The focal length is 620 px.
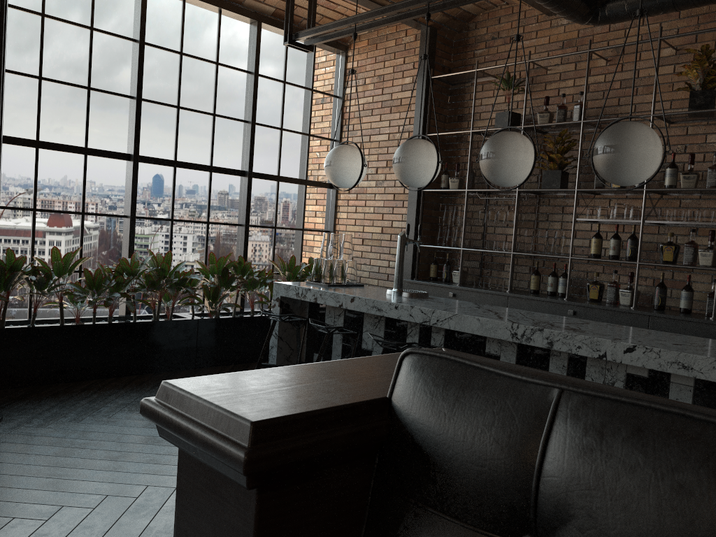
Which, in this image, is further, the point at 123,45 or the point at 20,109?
the point at 123,45

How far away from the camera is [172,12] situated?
5.79 meters

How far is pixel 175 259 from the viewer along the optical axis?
6.03 metres

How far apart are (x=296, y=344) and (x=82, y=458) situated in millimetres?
1968

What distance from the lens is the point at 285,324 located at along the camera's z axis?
16.2ft

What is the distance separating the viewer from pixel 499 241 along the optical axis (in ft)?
18.9

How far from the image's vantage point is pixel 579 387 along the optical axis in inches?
19.4

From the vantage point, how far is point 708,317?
4508 mm

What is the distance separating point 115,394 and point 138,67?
2.88 metres

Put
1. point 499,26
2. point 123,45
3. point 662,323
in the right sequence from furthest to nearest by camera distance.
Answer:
point 499,26
point 123,45
point 662,323

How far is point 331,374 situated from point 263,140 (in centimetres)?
616

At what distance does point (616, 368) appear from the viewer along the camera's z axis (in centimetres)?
316

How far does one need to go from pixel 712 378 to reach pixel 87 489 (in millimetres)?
2902

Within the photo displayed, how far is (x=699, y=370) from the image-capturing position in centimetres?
270

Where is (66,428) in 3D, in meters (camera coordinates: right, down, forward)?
(-1.80, 0.99, 3.83)

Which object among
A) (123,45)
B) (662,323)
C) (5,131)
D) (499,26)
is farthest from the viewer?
(499,26)

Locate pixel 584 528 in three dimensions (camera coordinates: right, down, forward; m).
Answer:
(0.16, 0.19, 0.45)

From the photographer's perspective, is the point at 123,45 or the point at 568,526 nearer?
the point at 568,526

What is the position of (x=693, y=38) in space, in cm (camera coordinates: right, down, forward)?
(265, -182, 490)

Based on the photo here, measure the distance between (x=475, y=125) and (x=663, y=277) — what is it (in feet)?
8.19

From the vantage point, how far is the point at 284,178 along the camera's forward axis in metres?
6.82

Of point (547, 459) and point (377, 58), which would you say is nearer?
point (547, 459)

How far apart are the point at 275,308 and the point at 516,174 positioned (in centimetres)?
219
